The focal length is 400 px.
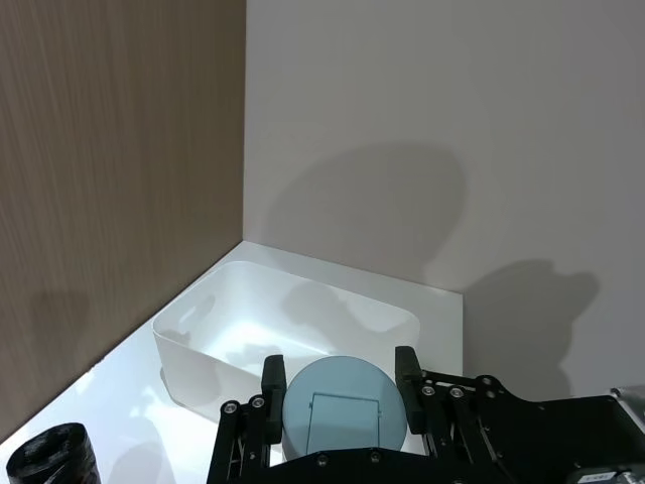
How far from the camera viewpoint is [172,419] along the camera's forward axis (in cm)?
48.9

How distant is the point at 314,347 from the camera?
61.9 centimetres

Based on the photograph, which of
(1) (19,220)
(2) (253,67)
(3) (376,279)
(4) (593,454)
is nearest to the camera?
(4) (593,454)

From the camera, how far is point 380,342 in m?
0.572

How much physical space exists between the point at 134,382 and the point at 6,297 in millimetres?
196

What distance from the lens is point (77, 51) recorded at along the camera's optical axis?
1.378ft

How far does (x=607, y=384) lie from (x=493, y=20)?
2.316ft

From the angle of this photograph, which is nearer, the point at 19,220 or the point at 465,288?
the point at 19,220

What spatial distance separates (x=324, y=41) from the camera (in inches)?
26.86

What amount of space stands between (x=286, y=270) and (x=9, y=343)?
0.473 meters

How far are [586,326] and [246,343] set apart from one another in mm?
621

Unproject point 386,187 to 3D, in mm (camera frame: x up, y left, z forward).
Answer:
(93, -118, 750)

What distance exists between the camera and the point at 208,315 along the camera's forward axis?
1.892 ft

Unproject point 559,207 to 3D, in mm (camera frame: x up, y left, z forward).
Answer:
(50, -400, 668)

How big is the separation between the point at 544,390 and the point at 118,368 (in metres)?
0.800

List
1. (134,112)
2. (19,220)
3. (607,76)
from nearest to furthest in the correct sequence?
(19,220), (134,112), (607,76)

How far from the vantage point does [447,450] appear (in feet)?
0.470

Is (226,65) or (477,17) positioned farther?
(226,65)

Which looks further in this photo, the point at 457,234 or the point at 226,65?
the point at 457,234

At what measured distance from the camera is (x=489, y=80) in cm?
62.8

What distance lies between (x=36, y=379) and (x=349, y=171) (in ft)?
1.869

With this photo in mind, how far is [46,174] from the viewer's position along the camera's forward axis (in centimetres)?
42.0

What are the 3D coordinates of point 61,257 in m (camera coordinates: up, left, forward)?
(-0.025, 0.307, 0.461)
